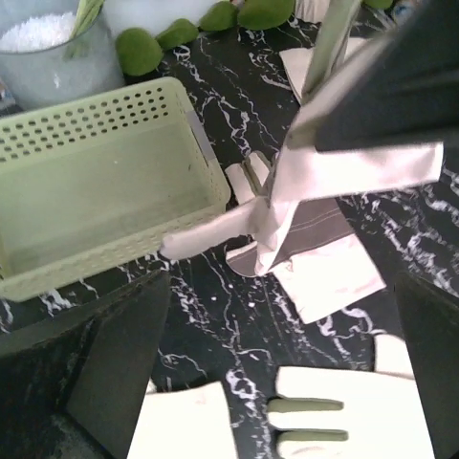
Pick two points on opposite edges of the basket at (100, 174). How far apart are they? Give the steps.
Actual size ≈ 21.2 cm
Edge pixels: (61, 106), (114, 265)
Apparent size = √((114 − 61)² + (265 − 106)²) = 168 px
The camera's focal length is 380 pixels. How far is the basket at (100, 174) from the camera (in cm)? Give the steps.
Distance = focal length × actual size / apparent size = 380 × 21.2 / 168 = 48.0 cm
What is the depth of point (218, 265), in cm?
49.9
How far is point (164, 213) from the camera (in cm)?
51.2
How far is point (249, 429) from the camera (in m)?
0.429
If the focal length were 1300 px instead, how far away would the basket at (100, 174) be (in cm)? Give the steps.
Distance = focal length × actual size / apparent size = 1300 × 21.2 / 168 = 164.0 cm
